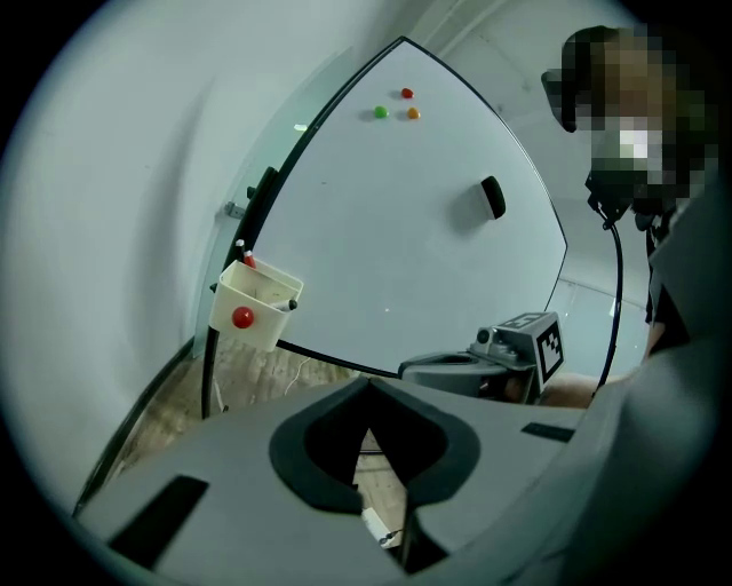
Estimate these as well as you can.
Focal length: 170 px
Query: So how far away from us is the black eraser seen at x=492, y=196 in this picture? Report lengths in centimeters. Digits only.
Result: 34.8
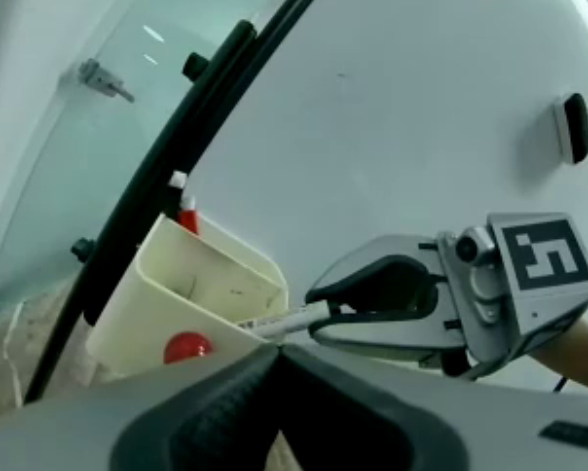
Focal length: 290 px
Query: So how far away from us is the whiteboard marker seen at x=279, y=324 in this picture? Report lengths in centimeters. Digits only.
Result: 19.9
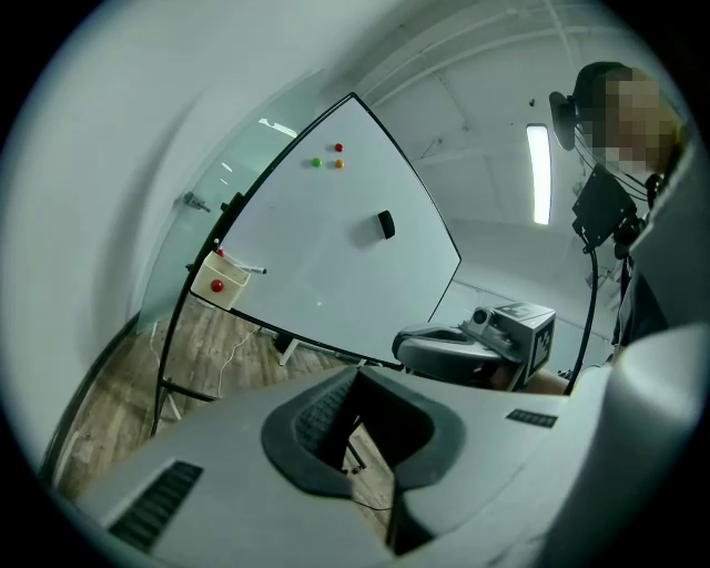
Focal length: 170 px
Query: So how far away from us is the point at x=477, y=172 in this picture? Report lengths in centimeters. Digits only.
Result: 196.8
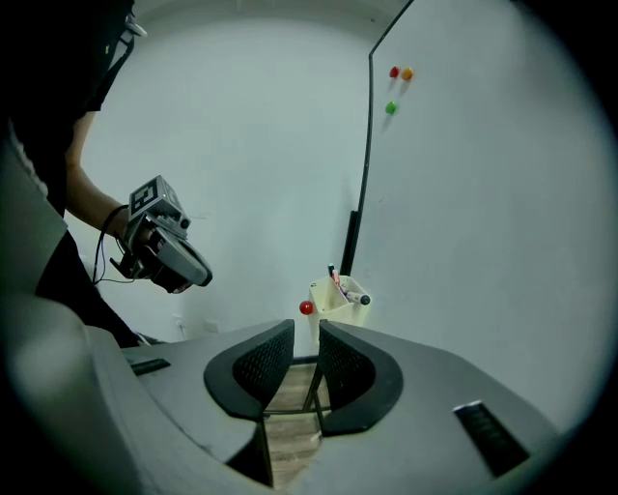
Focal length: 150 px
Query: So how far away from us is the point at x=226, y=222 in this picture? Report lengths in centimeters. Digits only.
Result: 67.5
